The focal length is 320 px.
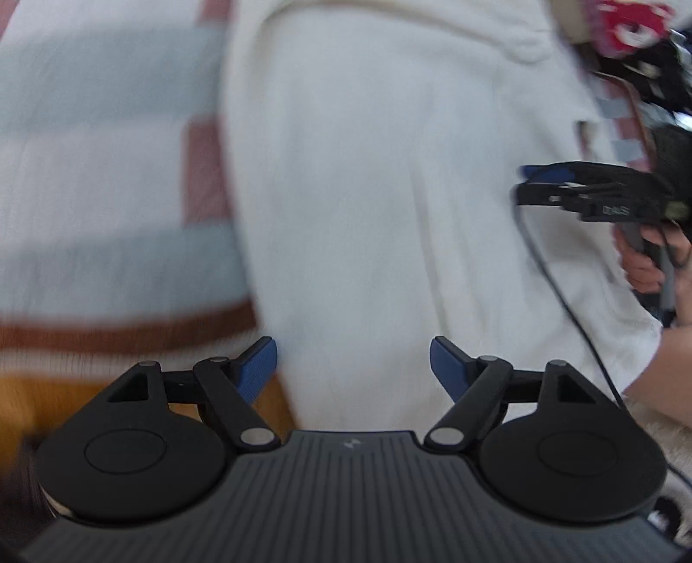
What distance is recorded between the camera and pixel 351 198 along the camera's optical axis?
0.568 ft

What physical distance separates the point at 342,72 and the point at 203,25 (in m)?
0.089

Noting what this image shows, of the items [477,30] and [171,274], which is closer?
[171,274]

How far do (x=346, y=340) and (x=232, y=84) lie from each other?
147 millimetres

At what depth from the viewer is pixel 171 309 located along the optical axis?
5.07 inches

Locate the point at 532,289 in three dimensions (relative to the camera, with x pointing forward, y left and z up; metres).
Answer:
(0.260, -0.165, -0.008)

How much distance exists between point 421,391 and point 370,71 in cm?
20.6

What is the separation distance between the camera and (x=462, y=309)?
21.2 centimetres

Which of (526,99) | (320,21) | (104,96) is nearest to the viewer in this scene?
(104,96)

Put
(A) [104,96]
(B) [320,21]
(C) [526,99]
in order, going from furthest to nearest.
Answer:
(C) [526,99] → (B) [320,21] → (A) [104,96]

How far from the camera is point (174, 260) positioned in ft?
0.424

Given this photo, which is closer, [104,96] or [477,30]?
[104,96]

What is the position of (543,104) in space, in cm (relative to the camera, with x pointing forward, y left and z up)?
(32.8, -25.8, 23.4)

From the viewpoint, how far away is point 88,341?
10.6 cm

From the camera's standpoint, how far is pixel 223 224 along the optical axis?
0.465 ft

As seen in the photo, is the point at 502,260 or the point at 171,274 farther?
the point at 502,260

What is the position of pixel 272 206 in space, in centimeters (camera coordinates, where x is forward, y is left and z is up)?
(15.2, 3.8, 3.5)

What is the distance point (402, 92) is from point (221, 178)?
0.445ft

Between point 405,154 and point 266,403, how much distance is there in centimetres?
16.7

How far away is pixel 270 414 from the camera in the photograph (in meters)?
0.149

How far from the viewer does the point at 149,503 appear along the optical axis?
0.126 feet

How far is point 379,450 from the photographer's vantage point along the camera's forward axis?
5.9cm
